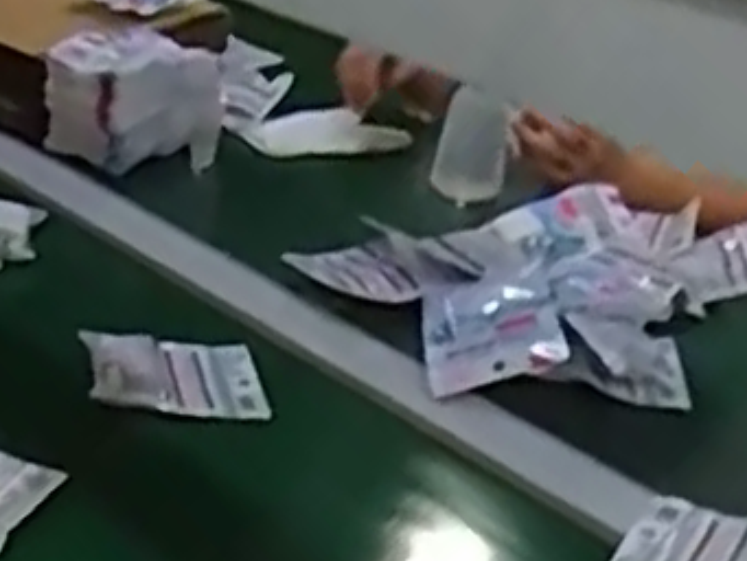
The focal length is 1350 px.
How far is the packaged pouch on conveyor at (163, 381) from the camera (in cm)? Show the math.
Edge pixels: (90, 369), (263, 387)
Actual span: about 12.8 cm
Span in the image = sqrt((263 - 90)^2 + (387 - 369)^2) = 174 px
Distance = focal length * actual span / span in the image = 1350 * 12.8 / 174 = 99.3 cm
